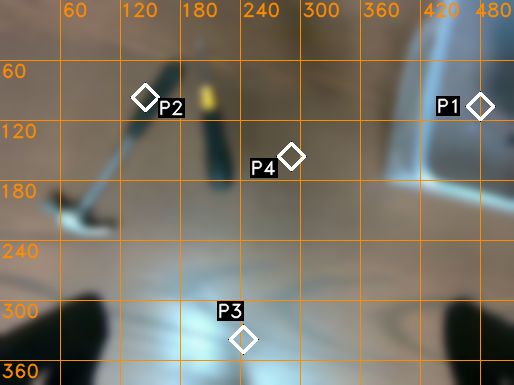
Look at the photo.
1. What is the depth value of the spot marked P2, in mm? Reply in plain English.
The estimated depth of the spot marked P2 from the camera is 340mm.
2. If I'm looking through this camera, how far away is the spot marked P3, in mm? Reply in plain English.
The depth of the spot marked P3 is 335mm.
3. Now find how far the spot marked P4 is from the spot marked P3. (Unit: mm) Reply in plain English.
The real-world distance between the spot marked P3 and the spot marked P4 is approximately 184mm.
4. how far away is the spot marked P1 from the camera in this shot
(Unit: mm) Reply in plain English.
The depth of the spot marked P1 is 356mm.
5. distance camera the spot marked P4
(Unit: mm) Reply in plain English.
The depth of the spot marked P4 is 346mm.
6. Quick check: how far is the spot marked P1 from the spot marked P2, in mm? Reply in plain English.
distance from the spot marked P1 to the spot marked P2 is roughly 345mm
